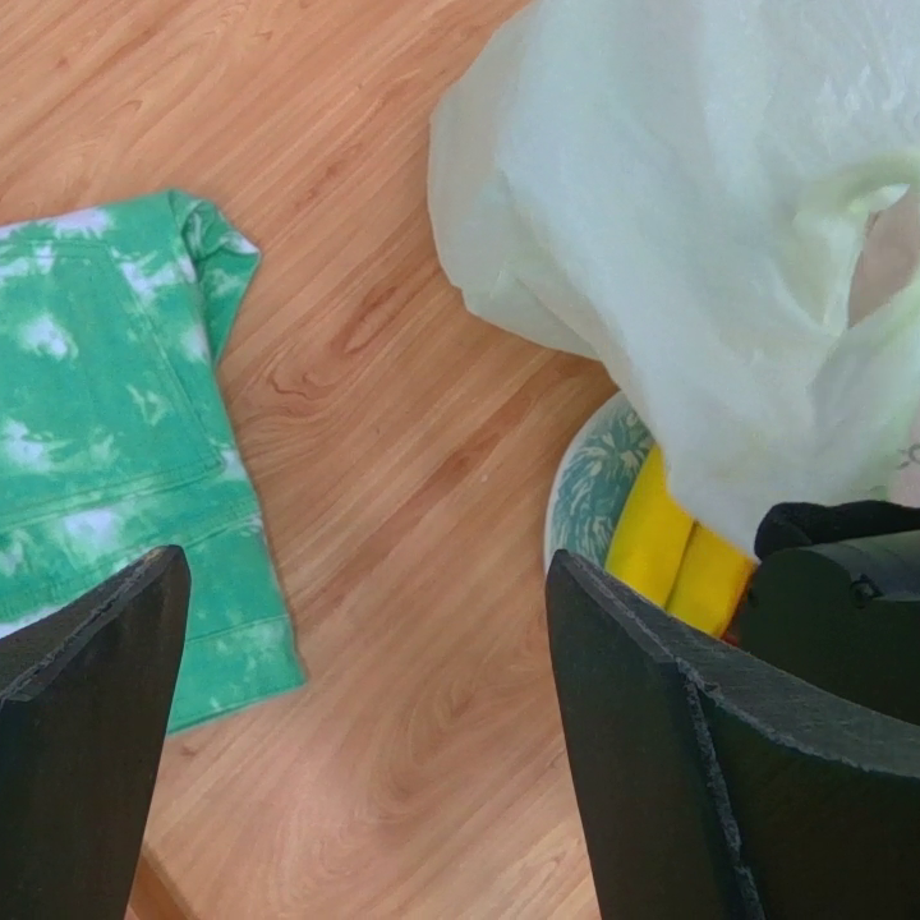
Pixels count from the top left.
If the camera pans right, does the plastic bag near (731, 214) leave the frame earlier or later than whatever is at the centre right now?
Later.

If this photo were rotated a quarter turn clockwise, which part would the plastic bag near (731, 214) end up in, bottom or top?
Bottom.

